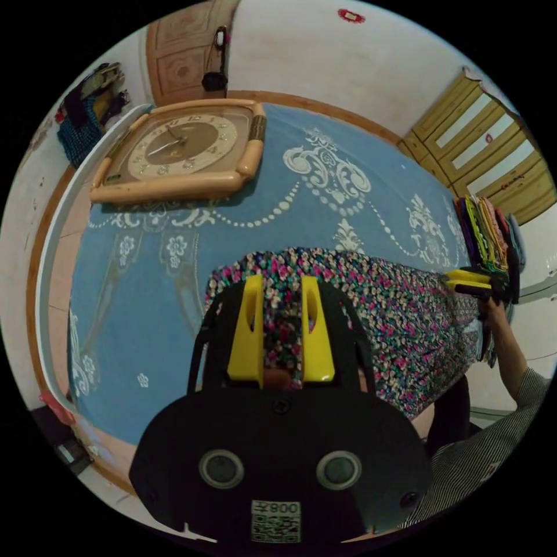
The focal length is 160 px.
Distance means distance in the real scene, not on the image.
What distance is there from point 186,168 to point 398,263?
585 millimetres

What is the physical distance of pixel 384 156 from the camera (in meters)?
0.489

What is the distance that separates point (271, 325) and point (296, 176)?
360mm

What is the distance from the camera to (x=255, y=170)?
0.270 metres

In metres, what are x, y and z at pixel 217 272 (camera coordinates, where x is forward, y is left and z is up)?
(0.253, 0.104, 0.016)

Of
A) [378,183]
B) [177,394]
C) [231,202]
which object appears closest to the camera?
[177,394]

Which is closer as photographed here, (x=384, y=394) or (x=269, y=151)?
(x=384, y=394)

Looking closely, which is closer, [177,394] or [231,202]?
[177,394]

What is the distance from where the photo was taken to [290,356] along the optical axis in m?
0.248

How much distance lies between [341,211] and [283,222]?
161 mm

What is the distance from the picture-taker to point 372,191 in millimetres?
417

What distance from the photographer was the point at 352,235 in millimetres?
365

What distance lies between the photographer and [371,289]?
0.339m

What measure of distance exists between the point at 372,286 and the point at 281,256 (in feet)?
0.741

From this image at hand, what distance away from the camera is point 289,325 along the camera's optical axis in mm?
262

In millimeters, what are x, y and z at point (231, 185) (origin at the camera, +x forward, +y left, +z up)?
(257, 91, 177)

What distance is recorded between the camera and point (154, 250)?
0.263 meters

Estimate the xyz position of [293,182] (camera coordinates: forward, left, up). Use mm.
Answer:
(358, -30, 247)

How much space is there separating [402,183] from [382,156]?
5.64 inches

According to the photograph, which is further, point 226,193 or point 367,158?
point 367,158

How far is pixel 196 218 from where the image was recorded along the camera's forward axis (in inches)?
11.53

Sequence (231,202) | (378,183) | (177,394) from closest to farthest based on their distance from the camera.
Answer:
1. (177,394)
2. (231,202)
3. (378,183)

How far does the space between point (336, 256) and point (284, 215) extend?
0.144 m
